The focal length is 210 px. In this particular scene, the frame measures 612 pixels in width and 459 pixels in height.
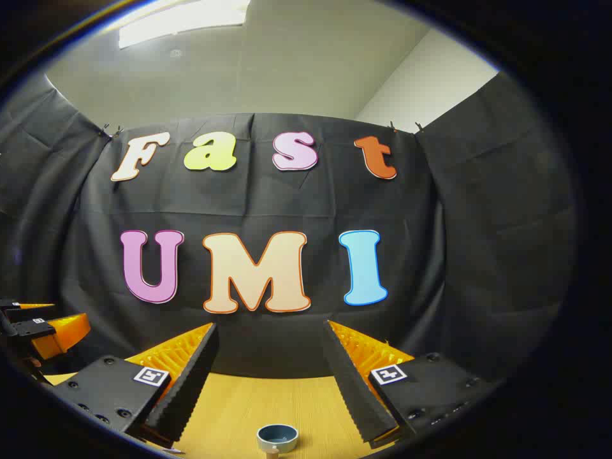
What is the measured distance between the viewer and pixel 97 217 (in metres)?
0.467

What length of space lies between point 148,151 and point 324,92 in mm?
2386

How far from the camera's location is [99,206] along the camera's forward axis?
0.482m

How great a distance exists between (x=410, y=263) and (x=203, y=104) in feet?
9.228

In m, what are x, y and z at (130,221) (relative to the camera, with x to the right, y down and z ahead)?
(-0.632, -0.039, 0.539)

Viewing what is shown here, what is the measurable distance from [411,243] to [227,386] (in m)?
0.906

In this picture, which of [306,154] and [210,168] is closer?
[210,168]

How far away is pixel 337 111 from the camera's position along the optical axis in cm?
246.4

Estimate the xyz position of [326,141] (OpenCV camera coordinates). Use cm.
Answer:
(11.6, -49.9, 93.6)

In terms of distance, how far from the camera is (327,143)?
0.932 m

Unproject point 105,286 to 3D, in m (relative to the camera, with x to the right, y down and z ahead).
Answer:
(-0.709, 0.235, 0.434)

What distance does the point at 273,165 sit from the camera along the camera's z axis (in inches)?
32.02

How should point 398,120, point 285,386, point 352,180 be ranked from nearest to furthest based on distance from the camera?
1. point 285,386
2. point 352,180
3. point 398,120

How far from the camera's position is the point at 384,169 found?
911 millimetres

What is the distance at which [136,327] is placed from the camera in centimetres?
47.1

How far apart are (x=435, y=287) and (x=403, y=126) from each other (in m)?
1.509

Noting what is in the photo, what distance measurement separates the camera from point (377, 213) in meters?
0.793

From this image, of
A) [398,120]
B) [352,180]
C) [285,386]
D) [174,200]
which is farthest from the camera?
[398,120]

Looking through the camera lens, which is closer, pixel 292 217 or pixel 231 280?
pixel 231 280

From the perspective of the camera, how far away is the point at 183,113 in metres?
1.908

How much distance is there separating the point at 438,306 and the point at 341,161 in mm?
845

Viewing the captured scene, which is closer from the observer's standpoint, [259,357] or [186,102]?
[259,357]

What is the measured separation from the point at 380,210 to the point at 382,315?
462 millimetres
